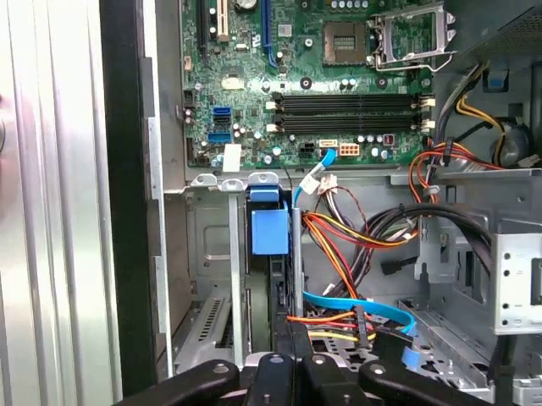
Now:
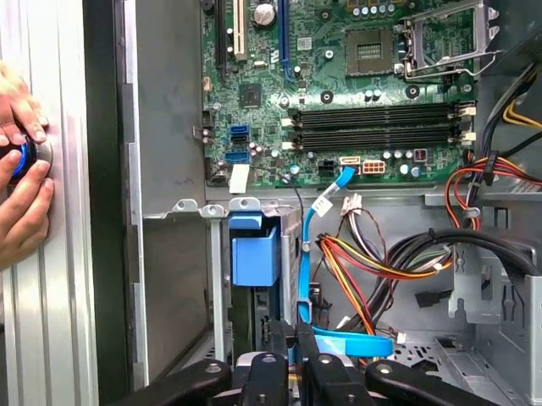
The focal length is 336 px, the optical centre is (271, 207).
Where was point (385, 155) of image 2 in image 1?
[359, 139]
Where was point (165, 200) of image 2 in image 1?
hidden
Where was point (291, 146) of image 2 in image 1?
[275, 129]
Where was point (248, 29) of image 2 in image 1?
[230, 11]
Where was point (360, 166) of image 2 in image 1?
[337, 148]
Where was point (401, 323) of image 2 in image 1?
[369, 290]
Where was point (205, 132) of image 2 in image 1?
[188, 112]
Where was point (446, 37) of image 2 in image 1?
[410, 35]
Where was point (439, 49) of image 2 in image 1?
[403, 46]
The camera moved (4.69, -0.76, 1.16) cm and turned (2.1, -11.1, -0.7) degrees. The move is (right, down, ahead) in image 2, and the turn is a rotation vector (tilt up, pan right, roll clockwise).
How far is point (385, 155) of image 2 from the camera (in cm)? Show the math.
Same point in image 1: (359, 139)
Lens distortion: small
Without the rotation = (359, 139) rotated by (-2.1, 11.1, 0.7) degrees = (433, 149)
Shift in x = 433 - 385 = 48 px
Pixels from centre = 433 - 271 = 162 px
Depth = (focal length · move right - pixels from centre · move ahead) / shift = (336 · 4.69 - 162 · 1.16) / 48 = (1575.84 - 187.92) / 48 = 1387.92 / 48 = 28.9 cm
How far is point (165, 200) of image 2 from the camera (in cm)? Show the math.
Same point in image 1: hidden, so can't triangulate
Depth by eye ≈ 26.2 cm
